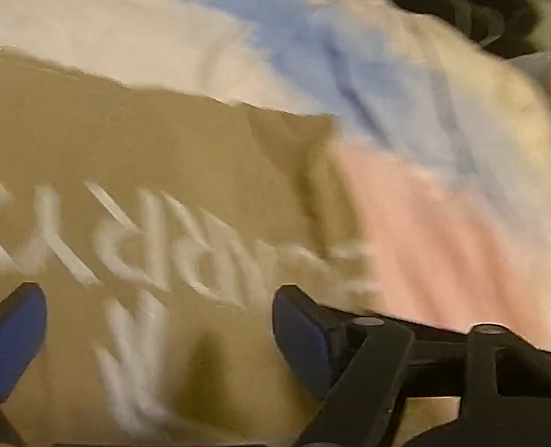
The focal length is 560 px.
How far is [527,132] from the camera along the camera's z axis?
2.293ft

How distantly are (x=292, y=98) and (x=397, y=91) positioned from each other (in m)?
0.173

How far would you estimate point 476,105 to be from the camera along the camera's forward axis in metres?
0.645

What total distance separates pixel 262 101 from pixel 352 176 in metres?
0.089

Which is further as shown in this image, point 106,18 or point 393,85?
point 393,85

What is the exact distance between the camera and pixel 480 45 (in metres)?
1.363

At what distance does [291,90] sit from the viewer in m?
0.454

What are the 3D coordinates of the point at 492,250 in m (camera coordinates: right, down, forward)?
(0.187, 0.027, 0.453)

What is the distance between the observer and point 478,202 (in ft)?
1.669

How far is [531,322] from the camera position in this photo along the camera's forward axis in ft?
1.345

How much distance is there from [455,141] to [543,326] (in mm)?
239

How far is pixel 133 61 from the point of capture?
1.174 feet

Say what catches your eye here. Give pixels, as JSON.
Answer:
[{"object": "tan T-shirt", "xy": [126, 179]}]

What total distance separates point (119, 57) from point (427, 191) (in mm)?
277

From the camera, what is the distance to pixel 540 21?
5.330 ft

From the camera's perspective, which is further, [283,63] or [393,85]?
[393,85]

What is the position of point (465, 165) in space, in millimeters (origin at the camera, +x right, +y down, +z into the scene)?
(201, -55, 562)
